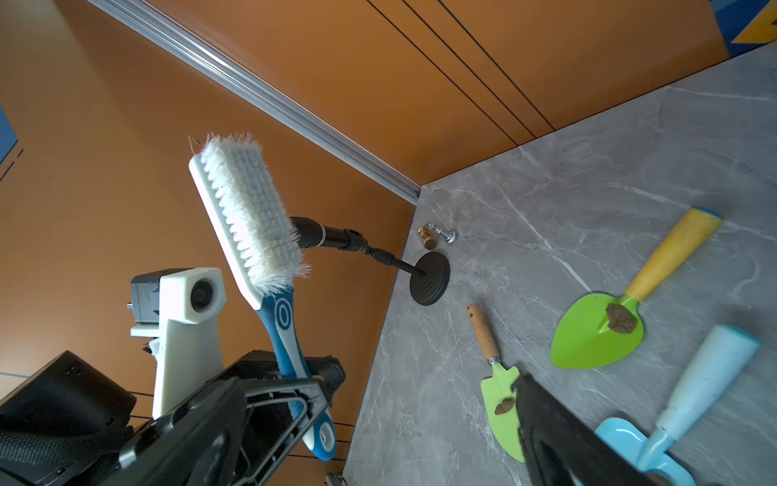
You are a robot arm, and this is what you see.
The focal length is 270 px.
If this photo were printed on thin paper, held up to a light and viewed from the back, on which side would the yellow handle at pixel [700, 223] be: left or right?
left
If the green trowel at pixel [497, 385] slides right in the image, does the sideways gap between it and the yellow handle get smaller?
yes
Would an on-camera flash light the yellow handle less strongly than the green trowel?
no
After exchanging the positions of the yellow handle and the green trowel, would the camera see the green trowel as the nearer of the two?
yes
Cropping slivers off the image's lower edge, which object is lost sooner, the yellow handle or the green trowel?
the green trowel
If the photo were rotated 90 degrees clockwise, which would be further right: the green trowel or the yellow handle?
the yellow handle
